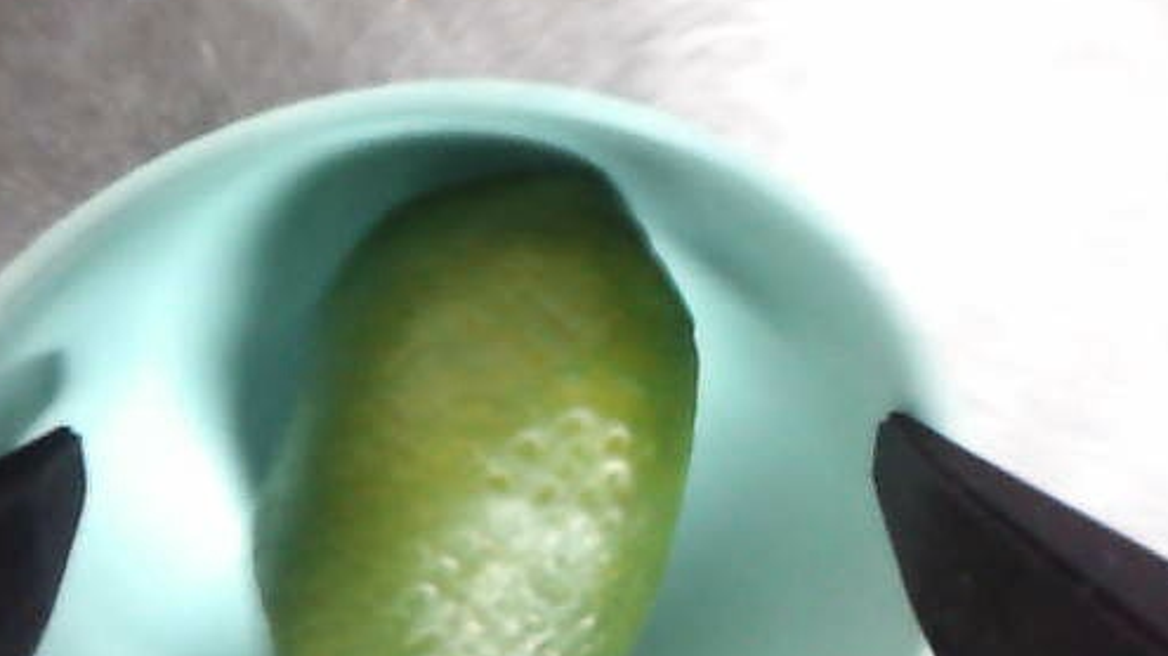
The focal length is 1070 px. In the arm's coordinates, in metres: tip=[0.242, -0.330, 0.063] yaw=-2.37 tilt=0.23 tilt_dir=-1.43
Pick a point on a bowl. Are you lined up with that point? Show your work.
Bowl: pixel (145, 326)
Spot straight below the gripper: (493, 449)
Offset right in the picture ≈ -0.046 m
Offset up in the picture ≈ 0.004 m
Picture right, in the arm's axes = (cos(yaw), sin(yaw)) = (cos(-2.37), sin(-2.37)) = (-0.717, -0.697)
Picture up, in the arm's axes = (-sin(yaw), cos(yaw)) = (0.697, -0.717)
Move = offset right × picture right + offset up × picture up = -0.046 × (-0.717, -0.697) + 0.004 × (0.697, -0.717) = (0.036, 0.029) m
Goal = tip + move = (0.242, -0.330) + (0.036, 0.029) = (0.278, -0.301) m
Distance to move = √(0.036² + 0.029²) = 0.046 m
Lined up (within 0.02 m)? 0.046 ≥ 0.02, so no
